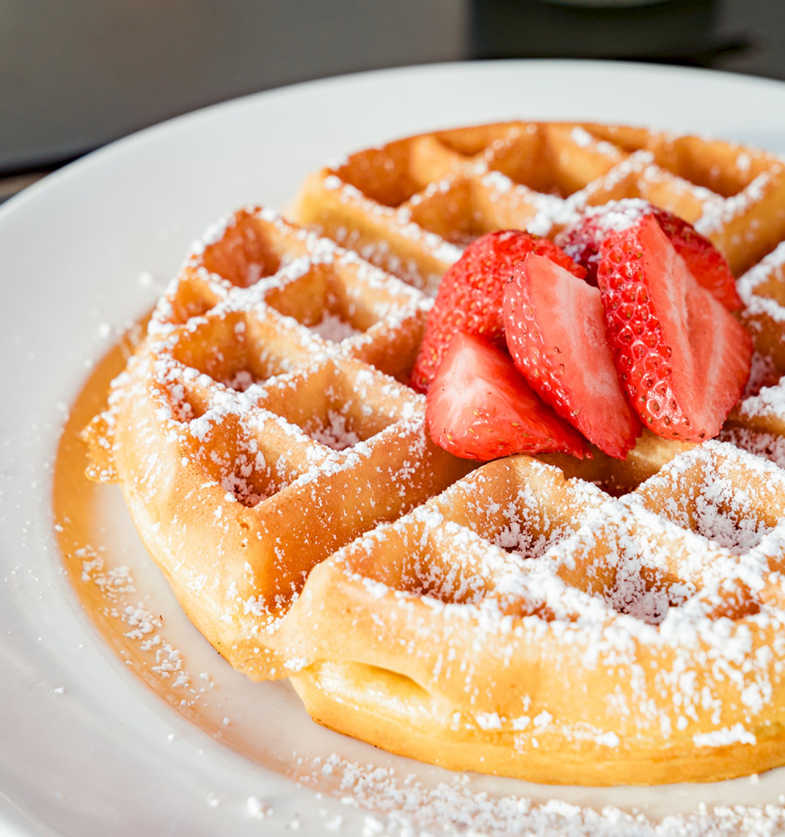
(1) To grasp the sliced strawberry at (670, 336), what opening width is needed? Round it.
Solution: 0.02 metres
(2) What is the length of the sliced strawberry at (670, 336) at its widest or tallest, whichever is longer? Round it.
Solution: 0.04 metres
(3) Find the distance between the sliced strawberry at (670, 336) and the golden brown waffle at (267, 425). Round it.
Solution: 0.07 metres
